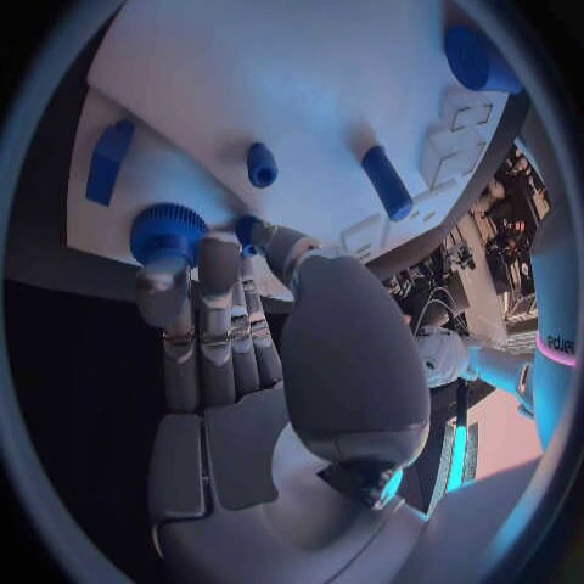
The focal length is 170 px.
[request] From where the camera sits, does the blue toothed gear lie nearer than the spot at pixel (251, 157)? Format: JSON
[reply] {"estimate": false}
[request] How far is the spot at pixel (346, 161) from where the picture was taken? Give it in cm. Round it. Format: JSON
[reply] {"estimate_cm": 8}
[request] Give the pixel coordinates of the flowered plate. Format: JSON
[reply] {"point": null}
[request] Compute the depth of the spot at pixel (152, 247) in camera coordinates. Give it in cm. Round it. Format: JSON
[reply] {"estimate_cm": 9}
